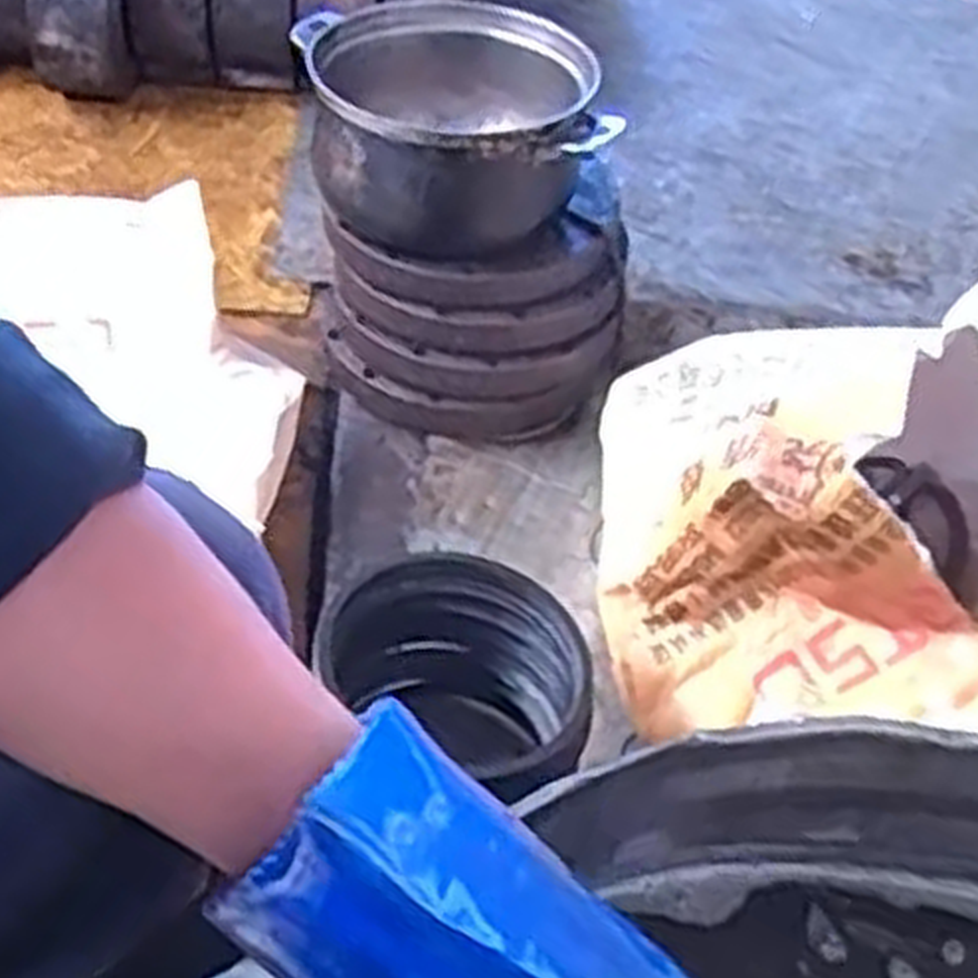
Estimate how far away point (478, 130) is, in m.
1.00
